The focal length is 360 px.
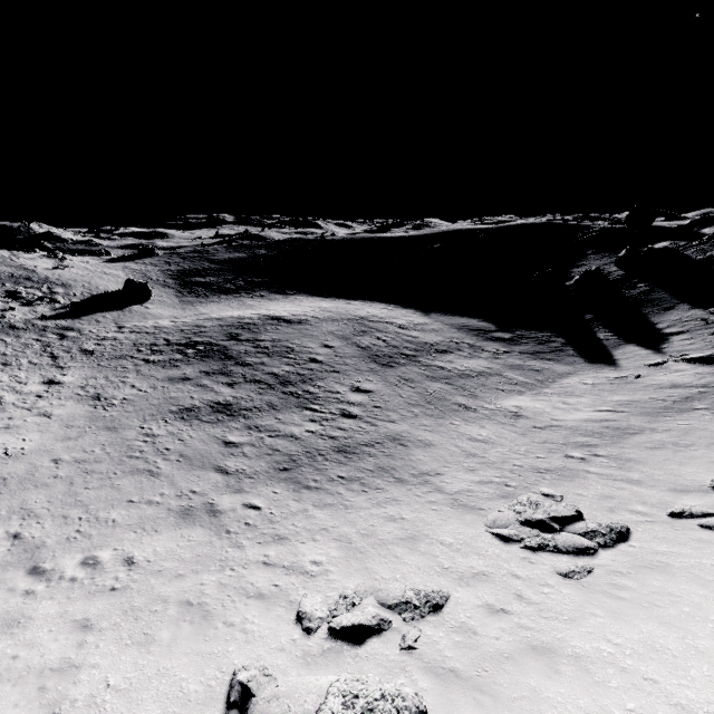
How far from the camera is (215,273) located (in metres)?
57.7

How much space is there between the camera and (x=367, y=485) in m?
14.0

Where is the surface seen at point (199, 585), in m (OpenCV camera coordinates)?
(-4.06, 5.87, 9.18)

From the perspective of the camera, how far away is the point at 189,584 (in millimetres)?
9227

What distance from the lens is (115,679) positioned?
6.71 metres

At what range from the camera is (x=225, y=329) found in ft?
109

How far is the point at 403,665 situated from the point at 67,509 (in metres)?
12.2

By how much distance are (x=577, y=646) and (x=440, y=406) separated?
1413 centimetres

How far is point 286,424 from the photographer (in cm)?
1855

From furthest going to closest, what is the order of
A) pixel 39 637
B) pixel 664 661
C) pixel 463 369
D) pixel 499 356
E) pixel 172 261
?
pixel 172 261 → pixel 499 356 → pixel 463 369 → pixel 39 637 → pixel 664 661

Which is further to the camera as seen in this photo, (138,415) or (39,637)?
(138,415)

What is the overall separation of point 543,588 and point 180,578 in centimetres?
918

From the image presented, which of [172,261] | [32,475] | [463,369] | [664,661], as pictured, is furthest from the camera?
[172,261]

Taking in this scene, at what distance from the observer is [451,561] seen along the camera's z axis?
9.62m

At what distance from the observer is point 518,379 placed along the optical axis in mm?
24109

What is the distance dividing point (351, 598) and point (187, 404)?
15.6m

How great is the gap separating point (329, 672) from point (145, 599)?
5.02 meters

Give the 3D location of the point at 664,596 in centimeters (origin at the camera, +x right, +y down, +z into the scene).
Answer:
(654, 510, 760)

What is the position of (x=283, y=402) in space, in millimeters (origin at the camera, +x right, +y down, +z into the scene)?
(-4273, 2642, 20875)

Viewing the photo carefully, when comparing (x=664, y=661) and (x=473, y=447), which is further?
(x=473, y=447)

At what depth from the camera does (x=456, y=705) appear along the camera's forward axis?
5949mm

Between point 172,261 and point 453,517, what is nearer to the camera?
point 453,517

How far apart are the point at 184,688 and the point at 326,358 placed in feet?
69.3
